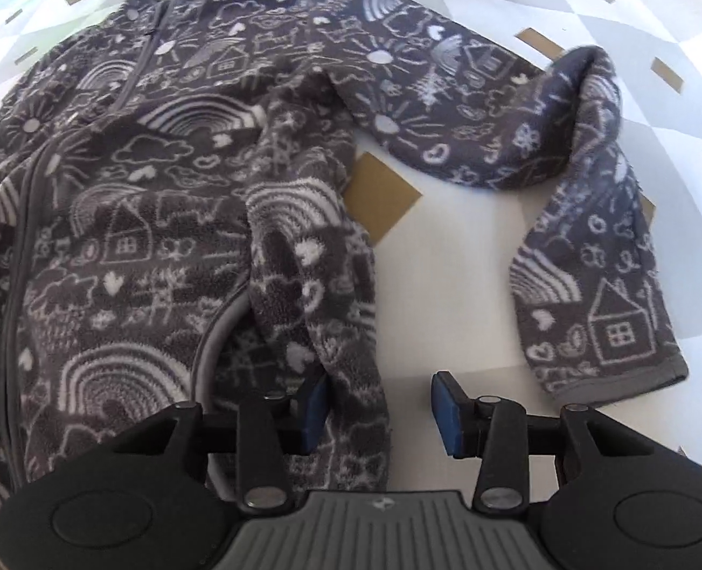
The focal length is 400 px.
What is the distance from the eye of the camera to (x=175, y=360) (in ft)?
0.489

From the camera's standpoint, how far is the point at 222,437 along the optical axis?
0.284 feet

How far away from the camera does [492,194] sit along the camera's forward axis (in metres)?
0.213

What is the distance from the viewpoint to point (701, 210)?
222mm

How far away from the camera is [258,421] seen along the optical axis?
0.276 feet

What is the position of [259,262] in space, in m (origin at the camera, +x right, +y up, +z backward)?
(-0.037, 0.009, -0.158)

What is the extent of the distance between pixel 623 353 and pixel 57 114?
1.485 feet

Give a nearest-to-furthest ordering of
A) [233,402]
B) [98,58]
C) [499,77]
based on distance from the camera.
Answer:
[233,402] < [499,77] < [98,58]

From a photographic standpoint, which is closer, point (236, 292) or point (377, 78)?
point (236, 292)

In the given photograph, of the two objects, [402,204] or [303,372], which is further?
[402,204]

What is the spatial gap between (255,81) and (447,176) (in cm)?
14.7

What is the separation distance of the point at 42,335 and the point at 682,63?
0.657 m

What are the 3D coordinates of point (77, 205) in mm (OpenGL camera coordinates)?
(-149, 42, -177)

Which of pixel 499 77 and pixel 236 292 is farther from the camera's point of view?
pixel 499 77

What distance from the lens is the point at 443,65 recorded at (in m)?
0.252

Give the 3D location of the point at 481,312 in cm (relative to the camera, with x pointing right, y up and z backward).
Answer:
(6.3, -1.3, -18.7)

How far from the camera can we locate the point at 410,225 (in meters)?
0.205

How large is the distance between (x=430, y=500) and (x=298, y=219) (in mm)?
121

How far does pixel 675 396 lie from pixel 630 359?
0.174ft

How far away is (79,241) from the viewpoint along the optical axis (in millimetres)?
181

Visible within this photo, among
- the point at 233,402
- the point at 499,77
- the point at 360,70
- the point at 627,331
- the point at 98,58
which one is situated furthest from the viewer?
the point at 98,58

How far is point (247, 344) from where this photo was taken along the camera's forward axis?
0.158 m
